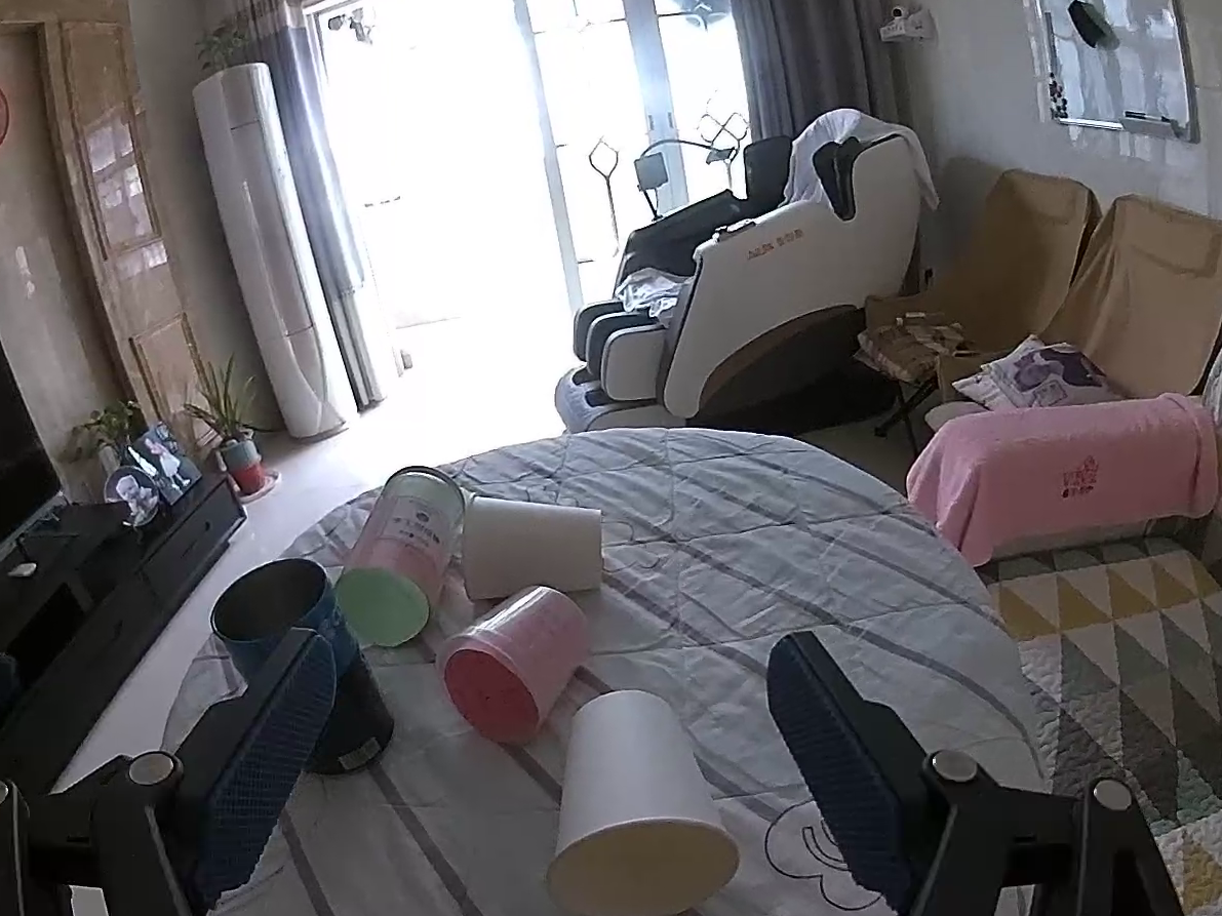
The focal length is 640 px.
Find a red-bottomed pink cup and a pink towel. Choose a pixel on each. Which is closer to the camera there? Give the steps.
Red-bottomed pink cup: pixel (510, 666), depth ≈ 29.1 cm
Pink towel: pixel (995, 480), depth ≈ 70.0 cm
Comparison: 29.1 < 70.0
Closer: red-bottomed pink cup
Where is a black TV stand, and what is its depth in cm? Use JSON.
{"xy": [77, 620], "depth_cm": 127.5}
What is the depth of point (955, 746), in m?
0.240
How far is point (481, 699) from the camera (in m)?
0.308
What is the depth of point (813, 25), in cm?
190.6
